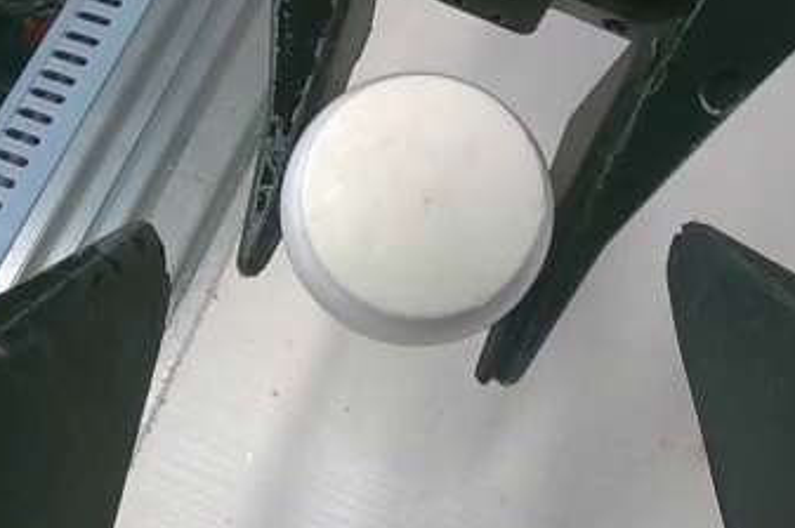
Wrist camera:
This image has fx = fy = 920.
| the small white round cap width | 4.4 cm |
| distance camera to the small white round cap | 14.6 cm |
